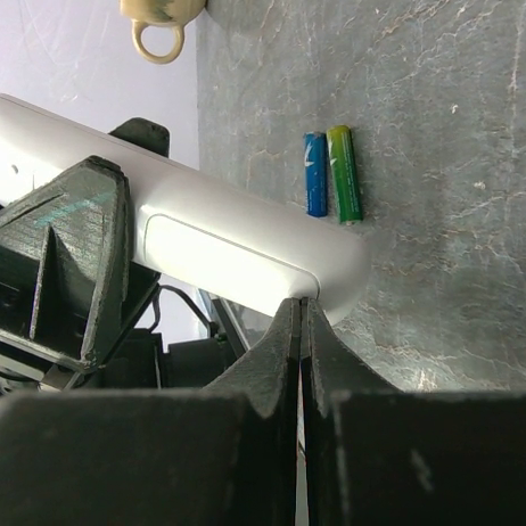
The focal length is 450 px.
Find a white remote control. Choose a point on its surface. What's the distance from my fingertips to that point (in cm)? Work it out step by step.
Where the fingertips would meet: at (298, 308), depth ≈ 14.9 cm
White remote control: at (247, 249), depth ≈ 14.1 cm
Ahead = object depth - fingertip depth = 14.1 - 14.9 = -0.8 cm
Right of the fingertips ≈ -1.6 cm
Down from the fingertips ≈ -1.9 cm
Distance = √(ahead² + right² + down²) = √((-0.8)² + (-1.6)² + (-1.9)²) = 2.6 cm
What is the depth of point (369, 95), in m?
0.181
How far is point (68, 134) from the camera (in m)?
0.143
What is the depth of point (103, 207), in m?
0.134
